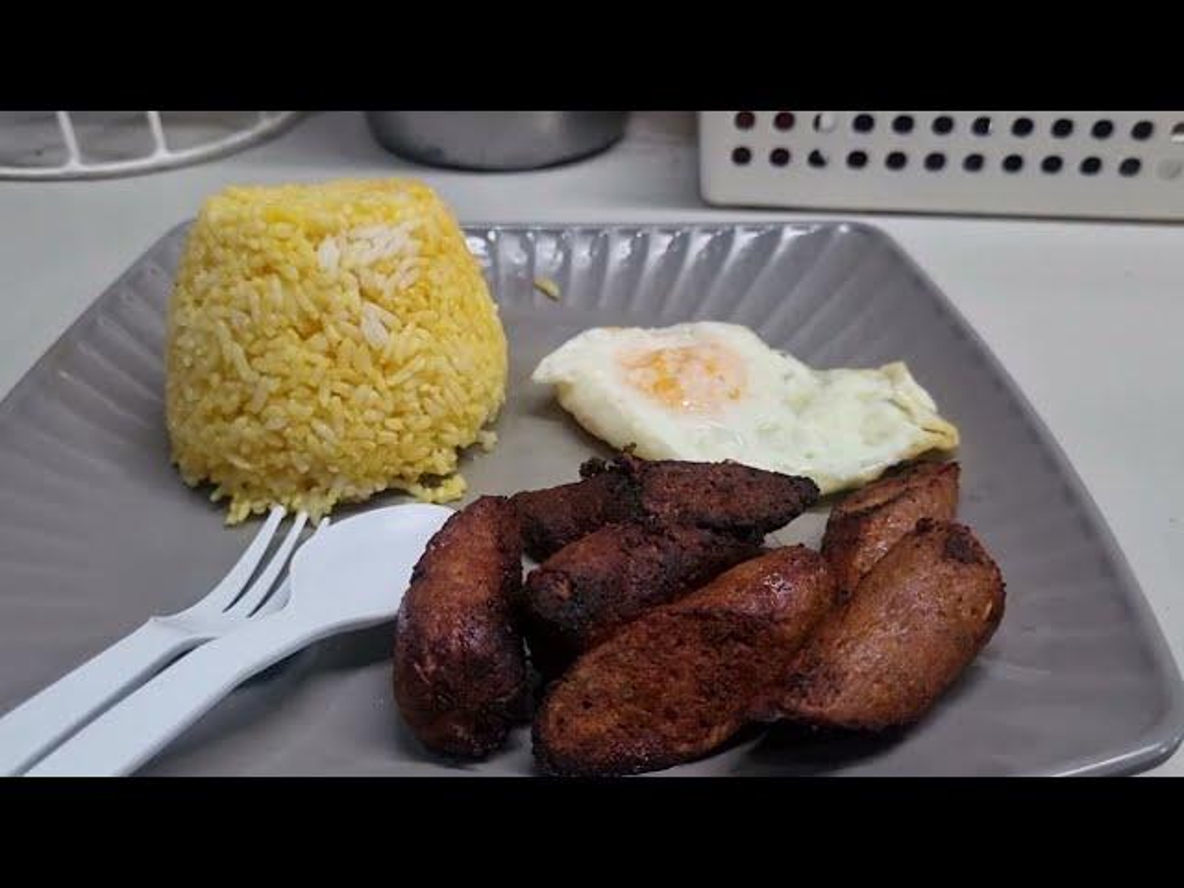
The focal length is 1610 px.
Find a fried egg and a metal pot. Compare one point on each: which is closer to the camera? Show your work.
Fried egg: at (742, 404), depth: about 44.7 cm
Metal pot: at (496, 135), depth: about 64.2 cm
Compare the depths: 44.7 < 64.2
Answer: fried egg
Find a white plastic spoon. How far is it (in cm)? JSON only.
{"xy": [311, 615], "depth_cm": 37.1}
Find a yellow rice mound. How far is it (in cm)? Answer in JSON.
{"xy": [330, 346], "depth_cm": 42.9}
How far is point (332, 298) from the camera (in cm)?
42.5
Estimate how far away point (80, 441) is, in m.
0.437
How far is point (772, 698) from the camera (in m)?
0.341
